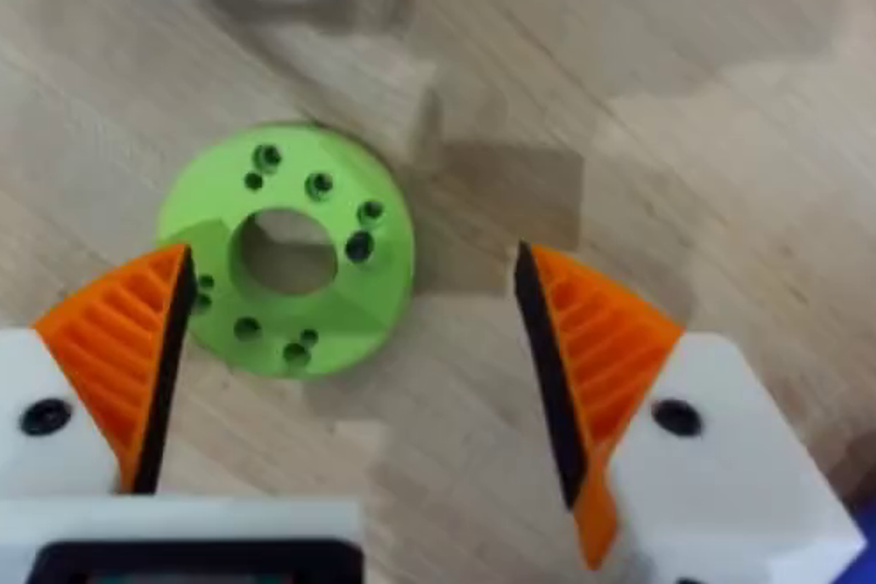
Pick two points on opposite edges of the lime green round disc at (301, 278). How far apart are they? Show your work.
Physical size ≈ 8.7 cm
Opposite edges: (249, 131), (335, 370)
Size in the image = √((335 − 249)² + (370 − 131)²) = 254 px
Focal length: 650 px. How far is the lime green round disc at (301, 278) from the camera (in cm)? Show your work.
Distance = focal length × physical size / size in the image = 650 × 8.7 / 254 = 22.3 cm
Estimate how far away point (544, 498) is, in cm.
26.0
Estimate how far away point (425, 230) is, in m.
0.235
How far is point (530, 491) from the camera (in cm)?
26.0
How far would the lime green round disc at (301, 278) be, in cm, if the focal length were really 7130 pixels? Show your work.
Distance = focal length × physical size / size in the image = 7130 × 8.7 / 254 = 244.2 cm
